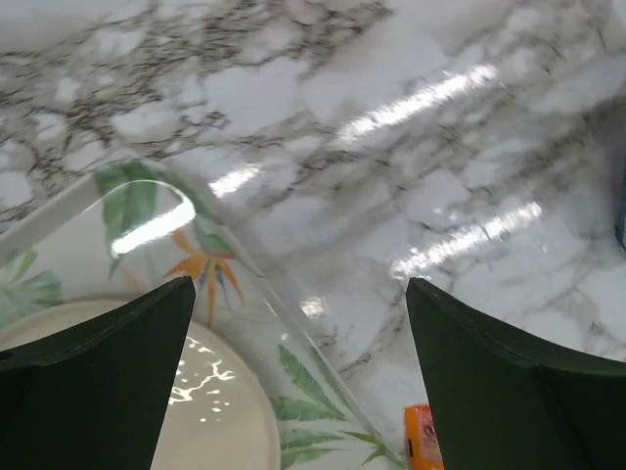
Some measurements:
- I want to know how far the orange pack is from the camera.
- 26.7 cm
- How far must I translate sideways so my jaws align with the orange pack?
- Right: 8.3 cm
